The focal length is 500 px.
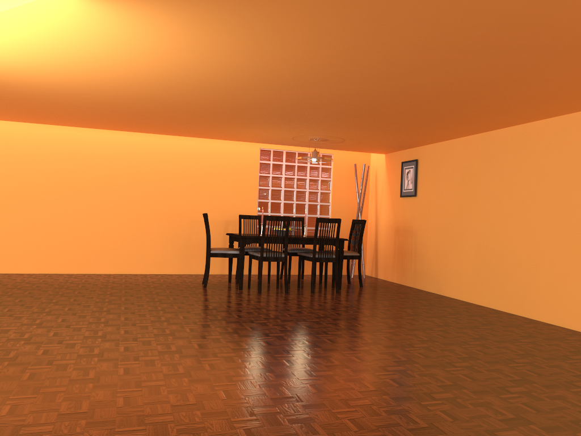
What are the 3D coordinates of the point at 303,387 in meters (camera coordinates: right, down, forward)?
(0.06, 0.79, 2.34)

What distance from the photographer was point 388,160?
6.82 meters

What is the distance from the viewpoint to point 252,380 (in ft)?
7.93

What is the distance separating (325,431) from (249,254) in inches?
146

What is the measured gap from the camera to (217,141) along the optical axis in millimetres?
6633

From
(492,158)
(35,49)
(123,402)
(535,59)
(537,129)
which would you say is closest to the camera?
(123,402)

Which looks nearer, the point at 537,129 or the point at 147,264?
the point at 537,129

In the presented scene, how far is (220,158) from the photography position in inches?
262

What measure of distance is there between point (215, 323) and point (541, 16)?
2.74 metres

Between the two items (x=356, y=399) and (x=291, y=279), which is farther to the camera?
(x=291, y=279)

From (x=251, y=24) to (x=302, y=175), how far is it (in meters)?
4.62

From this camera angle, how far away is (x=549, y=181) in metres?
4.22

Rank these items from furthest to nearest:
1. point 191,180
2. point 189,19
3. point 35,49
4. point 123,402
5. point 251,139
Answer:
point 191,180 > point 251,139 > point 35,49 > point 189,19 > point 123,402

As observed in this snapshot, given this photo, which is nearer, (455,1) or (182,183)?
(455,1)

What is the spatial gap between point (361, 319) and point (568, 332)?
156cm

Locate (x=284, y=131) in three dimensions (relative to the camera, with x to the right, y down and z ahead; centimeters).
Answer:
(-6, -93, 542)

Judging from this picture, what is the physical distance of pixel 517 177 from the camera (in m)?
4.56

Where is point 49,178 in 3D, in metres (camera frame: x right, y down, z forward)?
(-2.88, -0.47, 6.01)

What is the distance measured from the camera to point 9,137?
587cm

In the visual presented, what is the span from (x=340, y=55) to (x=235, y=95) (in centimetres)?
127

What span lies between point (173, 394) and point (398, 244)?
15.6 ft

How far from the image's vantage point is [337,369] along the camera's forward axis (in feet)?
8.68

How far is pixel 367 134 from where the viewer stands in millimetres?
5422
